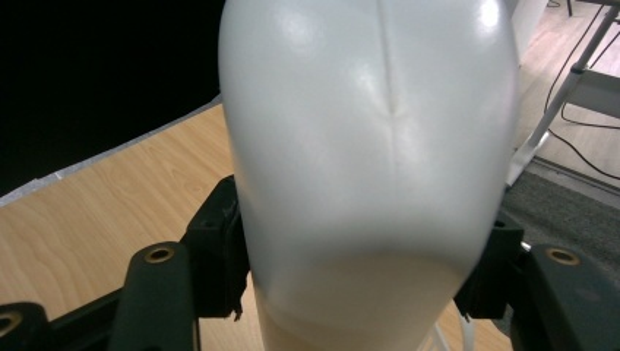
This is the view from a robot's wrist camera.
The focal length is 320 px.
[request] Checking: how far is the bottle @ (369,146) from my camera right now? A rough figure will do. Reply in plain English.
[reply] The camera is separated from the bottle @ (369,146) by 5 cm.
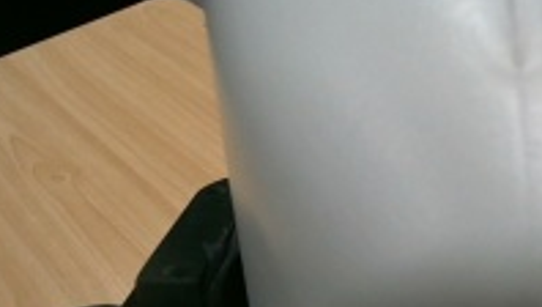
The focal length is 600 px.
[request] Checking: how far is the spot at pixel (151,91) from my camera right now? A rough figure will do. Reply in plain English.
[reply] The camera is separated from the spot at pixel (151,91) by 49 cm.
